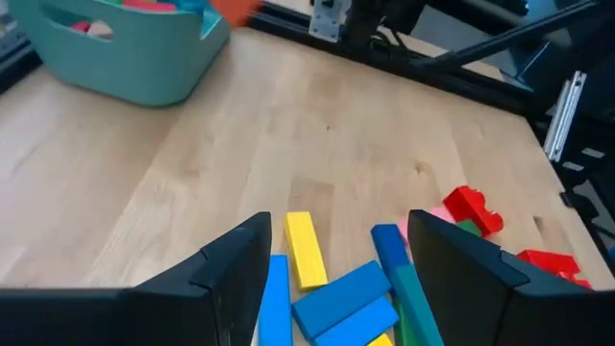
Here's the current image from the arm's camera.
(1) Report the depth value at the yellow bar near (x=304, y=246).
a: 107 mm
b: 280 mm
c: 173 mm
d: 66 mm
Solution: b: 280 mm
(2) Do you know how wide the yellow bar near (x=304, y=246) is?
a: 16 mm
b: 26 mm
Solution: b: 26 mm
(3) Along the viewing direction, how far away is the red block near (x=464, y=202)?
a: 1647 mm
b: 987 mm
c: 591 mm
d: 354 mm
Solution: d: 354 mm
